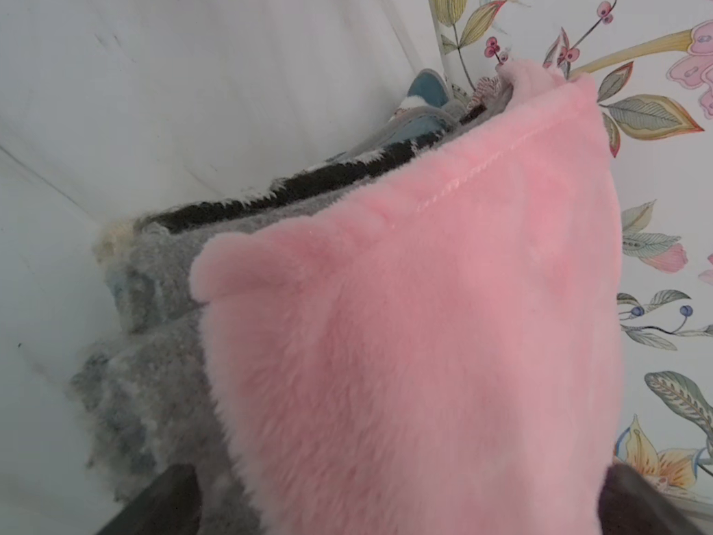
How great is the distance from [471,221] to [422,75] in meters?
0.26

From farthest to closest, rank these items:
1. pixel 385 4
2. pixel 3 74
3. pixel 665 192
pixel 665 192, pixel 385 4, pixel 3 74

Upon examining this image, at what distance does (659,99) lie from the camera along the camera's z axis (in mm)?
415

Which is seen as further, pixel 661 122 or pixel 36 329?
pixel 661 122

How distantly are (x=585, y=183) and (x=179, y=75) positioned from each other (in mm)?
231

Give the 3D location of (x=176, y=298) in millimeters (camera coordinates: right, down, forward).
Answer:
(-54, 8, 147)

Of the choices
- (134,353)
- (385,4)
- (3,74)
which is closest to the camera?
(134,353)

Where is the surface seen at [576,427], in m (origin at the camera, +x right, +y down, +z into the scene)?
(0.104, 0.069, 0.213)

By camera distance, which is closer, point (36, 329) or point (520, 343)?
point (520, 343)

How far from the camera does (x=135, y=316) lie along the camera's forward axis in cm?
14.9

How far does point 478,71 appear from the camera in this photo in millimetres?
506

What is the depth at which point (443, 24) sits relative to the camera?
1.661ft

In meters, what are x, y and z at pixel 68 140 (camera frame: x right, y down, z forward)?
(-0.131, -0.056, 0.222)

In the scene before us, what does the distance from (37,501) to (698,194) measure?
54.4 cm

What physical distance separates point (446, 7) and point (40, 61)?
1.379 ft

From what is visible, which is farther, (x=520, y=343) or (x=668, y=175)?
(x=668, y=175)

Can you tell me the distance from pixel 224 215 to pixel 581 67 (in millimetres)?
423

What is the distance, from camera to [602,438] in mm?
239

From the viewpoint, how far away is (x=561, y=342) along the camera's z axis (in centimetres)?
20.7

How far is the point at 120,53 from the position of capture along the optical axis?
0.24 meters

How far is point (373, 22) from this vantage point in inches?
15.30

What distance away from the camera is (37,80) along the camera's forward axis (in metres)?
0.21

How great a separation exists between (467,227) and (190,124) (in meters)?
0.18
